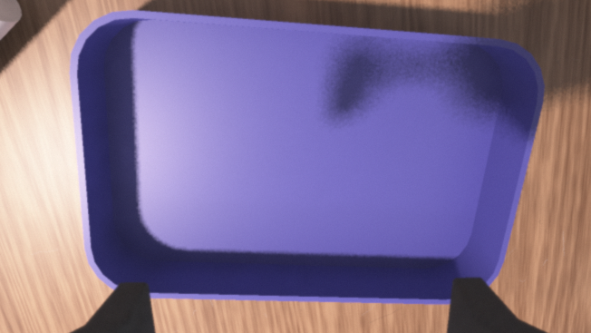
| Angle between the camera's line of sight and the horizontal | 71° |
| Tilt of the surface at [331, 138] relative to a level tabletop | 0° |
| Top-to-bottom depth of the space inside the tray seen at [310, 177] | 0.036 m |
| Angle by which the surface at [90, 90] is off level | 90° |
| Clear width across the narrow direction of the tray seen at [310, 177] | 0.156 m |
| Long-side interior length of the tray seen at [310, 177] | 0.244 m |
